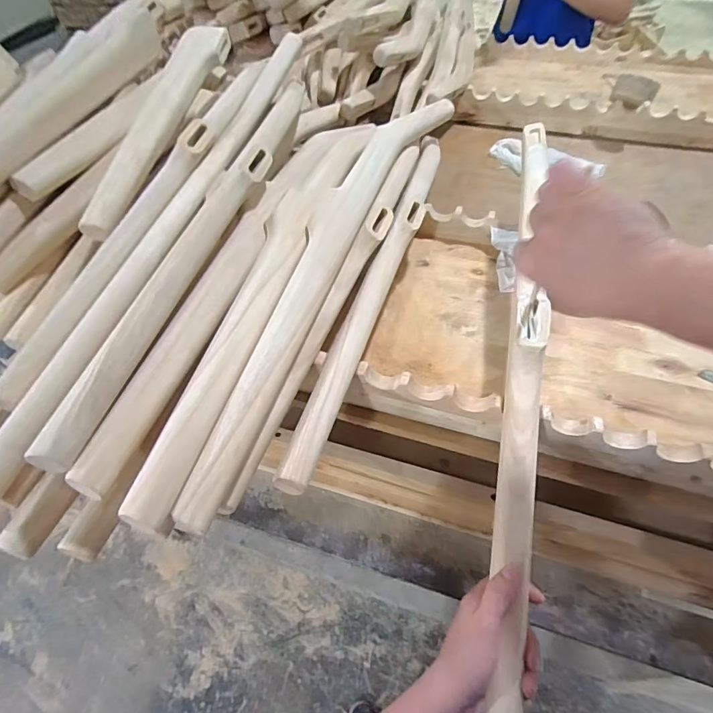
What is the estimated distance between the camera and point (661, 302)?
25.5 centimetres

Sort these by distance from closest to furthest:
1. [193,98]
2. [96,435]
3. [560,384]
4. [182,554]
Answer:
1. [96,435]
2. [560,384]
3. [193,98]
4. [182,554]

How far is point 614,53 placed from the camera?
1064 mm

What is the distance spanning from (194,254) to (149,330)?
0.102 meters

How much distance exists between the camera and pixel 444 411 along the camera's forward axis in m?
0.494

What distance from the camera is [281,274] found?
0.517 metres

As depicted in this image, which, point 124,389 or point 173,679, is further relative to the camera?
point 173,679

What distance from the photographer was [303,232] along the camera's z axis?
555mm

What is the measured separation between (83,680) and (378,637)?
757mm

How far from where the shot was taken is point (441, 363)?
55.6 centimetres

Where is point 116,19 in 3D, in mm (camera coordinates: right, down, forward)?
(-381, -535, 701)

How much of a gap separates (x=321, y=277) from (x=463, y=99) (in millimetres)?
687

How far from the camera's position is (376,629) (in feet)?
3.895

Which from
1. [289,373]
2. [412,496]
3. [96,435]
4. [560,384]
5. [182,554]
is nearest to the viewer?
[96,435]

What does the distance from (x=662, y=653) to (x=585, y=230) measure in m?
0.540

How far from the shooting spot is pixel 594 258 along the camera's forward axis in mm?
277

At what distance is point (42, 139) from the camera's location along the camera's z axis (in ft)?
1.859

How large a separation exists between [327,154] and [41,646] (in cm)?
142.2

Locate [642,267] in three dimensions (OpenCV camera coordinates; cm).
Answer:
(16.8, -5.2, 25.8)

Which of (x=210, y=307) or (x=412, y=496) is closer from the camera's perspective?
(x=210, y=307)

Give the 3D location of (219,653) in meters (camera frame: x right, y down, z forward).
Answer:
(-0.360, 0.778, 1.157)

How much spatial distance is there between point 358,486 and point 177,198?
45.7cm

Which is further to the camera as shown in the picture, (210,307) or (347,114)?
(347,114)
